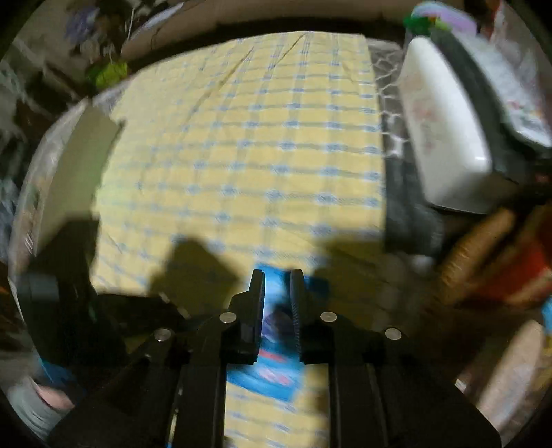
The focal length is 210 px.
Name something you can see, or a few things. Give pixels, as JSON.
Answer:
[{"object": "pale board", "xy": [76, 165]}, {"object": "blue pack", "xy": [276, 365]}]

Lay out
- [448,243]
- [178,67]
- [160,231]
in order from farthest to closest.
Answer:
[178,67] > [160,231] > [448,243]

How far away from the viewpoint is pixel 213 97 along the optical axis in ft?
0.694

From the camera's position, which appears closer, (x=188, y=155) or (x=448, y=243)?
(x=448, y=243)

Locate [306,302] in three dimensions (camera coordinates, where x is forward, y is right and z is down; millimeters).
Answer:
(90, 15, 34)

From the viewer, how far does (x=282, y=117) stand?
188 millimetres

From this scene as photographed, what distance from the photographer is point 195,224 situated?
0.178 meters

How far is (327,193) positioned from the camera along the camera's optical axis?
0.540 feet

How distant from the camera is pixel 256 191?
0.570 feet

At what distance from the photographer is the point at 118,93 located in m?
0.284

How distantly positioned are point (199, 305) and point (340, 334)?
131mm

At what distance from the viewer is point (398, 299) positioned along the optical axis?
13.5 centimetres

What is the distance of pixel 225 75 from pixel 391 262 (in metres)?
0.280

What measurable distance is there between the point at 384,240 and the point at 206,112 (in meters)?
0.220

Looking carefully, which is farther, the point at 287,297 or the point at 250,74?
the point at 250,74

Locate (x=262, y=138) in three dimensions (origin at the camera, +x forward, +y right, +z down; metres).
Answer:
(0.184, -0.011, -0.081)

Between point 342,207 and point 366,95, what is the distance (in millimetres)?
133

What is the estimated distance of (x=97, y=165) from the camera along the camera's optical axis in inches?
9.14
